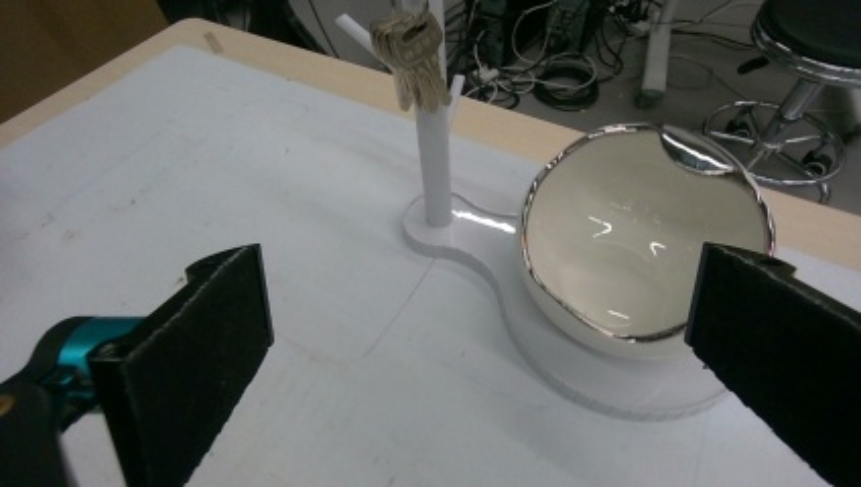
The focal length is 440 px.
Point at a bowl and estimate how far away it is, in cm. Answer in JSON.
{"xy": [644, 193], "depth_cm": 28.2}
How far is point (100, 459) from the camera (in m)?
0.268
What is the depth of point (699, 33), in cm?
170.5
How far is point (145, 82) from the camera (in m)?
0.523
